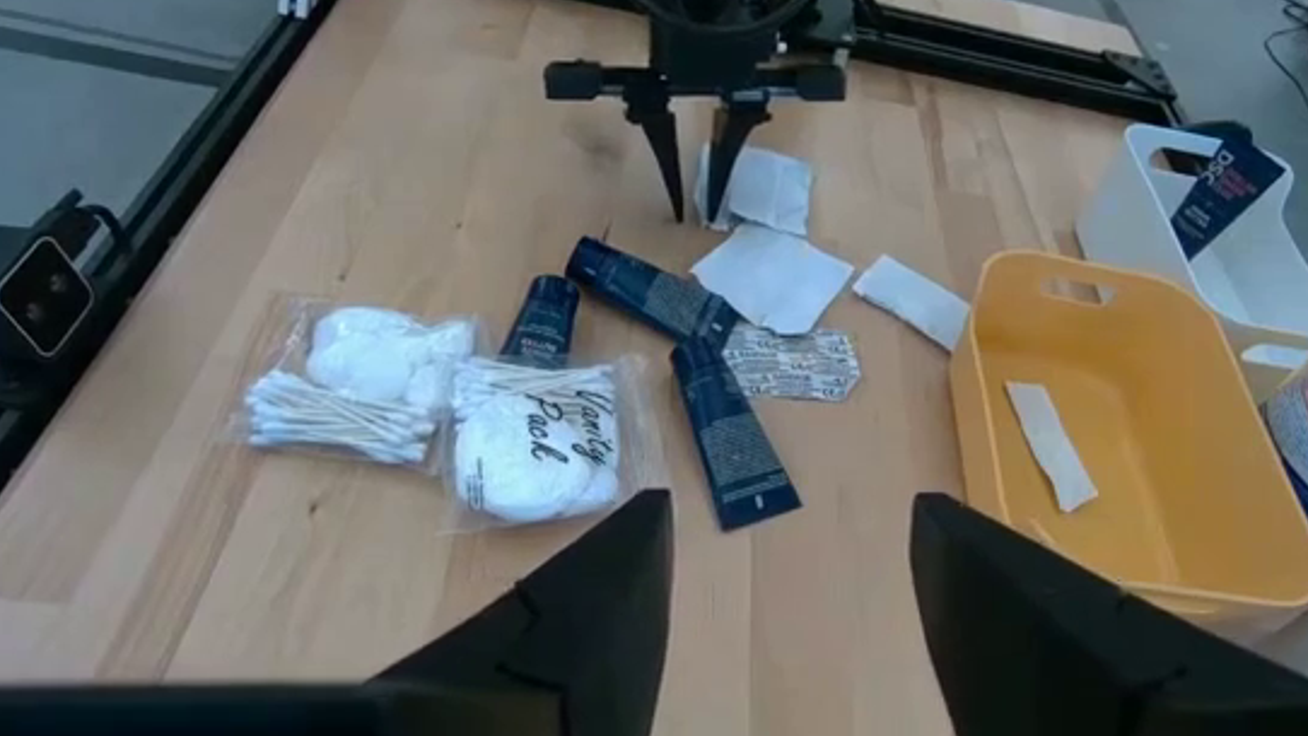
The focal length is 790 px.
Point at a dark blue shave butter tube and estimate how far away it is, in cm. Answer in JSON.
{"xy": [756, 495], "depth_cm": 40.0}
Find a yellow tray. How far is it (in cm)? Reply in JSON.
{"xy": [1190, 532], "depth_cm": 42.4}
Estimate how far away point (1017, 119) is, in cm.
69.2
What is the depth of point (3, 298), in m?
0.330
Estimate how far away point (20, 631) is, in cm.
30.2
